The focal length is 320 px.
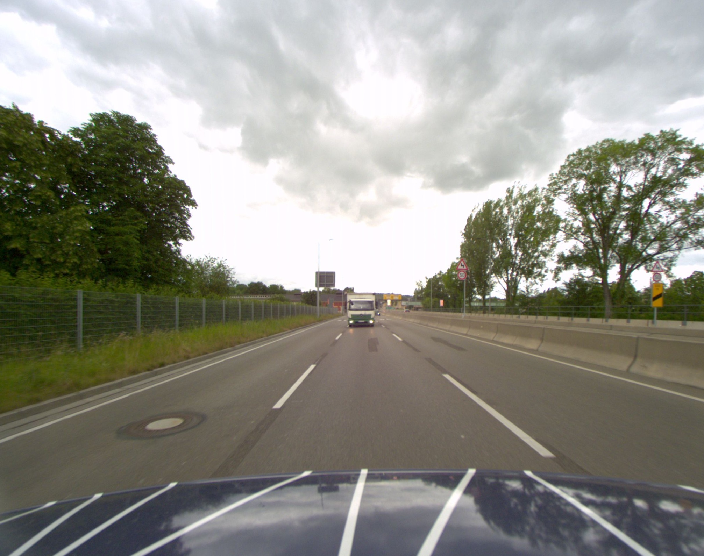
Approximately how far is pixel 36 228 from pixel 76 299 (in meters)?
10.2

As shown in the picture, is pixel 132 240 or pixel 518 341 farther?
pixel 132 240

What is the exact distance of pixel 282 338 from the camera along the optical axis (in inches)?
753

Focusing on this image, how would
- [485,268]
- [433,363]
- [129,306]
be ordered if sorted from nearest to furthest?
[433,363] → [129,306] → [485,268]

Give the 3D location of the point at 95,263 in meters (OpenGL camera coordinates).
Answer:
(-12.92, 0.64, -16.87)

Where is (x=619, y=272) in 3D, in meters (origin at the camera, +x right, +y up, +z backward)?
(25.90, 0.49, -29.82)

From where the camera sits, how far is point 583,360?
786cm

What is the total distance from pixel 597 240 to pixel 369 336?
24.9m

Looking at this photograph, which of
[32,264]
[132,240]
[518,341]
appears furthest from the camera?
[132,240]

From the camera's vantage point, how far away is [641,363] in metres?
6.33

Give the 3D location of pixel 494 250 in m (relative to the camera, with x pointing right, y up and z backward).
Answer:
(25.02, 4.61, -55.13)

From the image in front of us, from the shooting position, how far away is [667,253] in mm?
27178

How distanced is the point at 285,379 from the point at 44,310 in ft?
27.0

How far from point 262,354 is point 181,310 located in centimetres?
752

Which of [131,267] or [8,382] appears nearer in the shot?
[8,382]

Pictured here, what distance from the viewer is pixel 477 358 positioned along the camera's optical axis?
9445 millimetres

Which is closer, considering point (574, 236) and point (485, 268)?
point (574, 236)

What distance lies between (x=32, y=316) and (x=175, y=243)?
14.2 m

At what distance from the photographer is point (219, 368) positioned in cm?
970

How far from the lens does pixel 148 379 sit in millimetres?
7726

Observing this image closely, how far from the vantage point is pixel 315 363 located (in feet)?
32.3

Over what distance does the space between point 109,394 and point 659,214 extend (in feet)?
134

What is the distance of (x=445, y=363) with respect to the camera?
29.1ft
